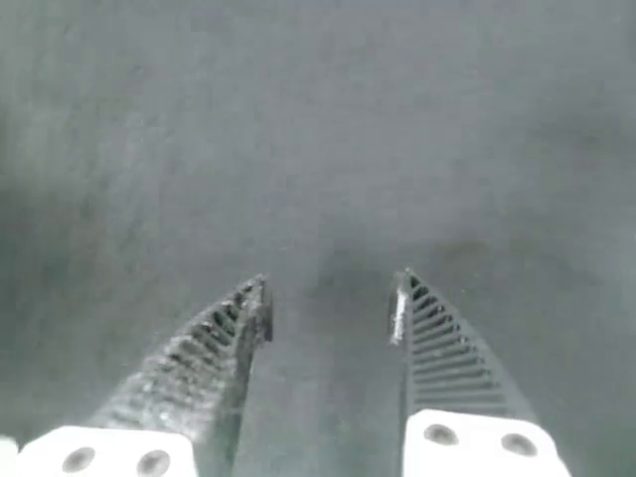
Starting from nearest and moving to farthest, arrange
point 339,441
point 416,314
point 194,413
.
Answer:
point 194,413 < point 416,314 < point 339,441

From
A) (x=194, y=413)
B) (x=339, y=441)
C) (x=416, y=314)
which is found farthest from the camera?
(x=339, y=441)

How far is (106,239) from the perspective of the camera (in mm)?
167

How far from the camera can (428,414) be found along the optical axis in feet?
0.251

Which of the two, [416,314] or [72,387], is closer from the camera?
[416,314]

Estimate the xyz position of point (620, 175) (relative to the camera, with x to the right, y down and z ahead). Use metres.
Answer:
(0.118, -0.022, 0.173)

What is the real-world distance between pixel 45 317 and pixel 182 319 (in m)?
0.049

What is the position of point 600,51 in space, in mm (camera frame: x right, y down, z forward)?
(115, -72, 180)

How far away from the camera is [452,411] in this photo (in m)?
0.084

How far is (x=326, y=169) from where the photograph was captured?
0.171m

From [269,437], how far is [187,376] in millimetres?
77

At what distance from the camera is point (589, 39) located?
181 mm

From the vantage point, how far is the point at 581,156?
17.4 cm

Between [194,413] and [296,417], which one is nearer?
[194,413]

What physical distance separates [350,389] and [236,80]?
12.3cm

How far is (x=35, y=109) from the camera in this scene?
6.82 inches

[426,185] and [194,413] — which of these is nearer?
[194,413]

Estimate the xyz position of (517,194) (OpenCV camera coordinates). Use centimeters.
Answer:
(7.7, -1.4, 17.1)

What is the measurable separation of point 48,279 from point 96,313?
0.073 ft

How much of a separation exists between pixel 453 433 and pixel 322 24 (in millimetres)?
157

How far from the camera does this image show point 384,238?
168mm

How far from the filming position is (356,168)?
0.563 ft

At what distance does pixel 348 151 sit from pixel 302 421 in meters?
0.100
